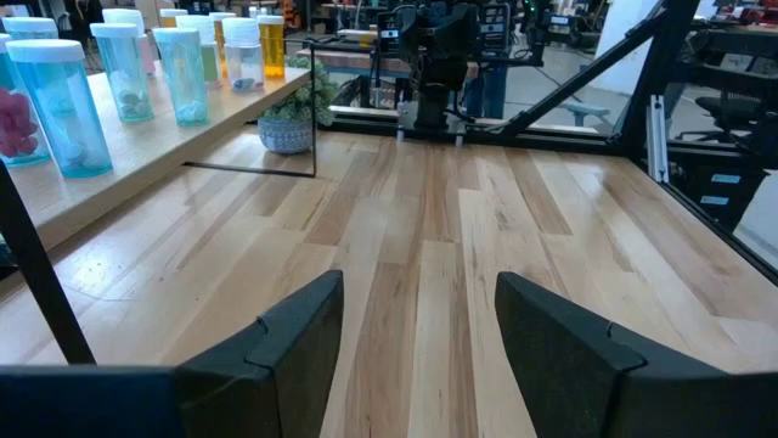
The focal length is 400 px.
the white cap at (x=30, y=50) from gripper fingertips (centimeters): 20.3
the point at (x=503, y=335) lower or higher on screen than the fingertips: lower
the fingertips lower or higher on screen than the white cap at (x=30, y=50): lower
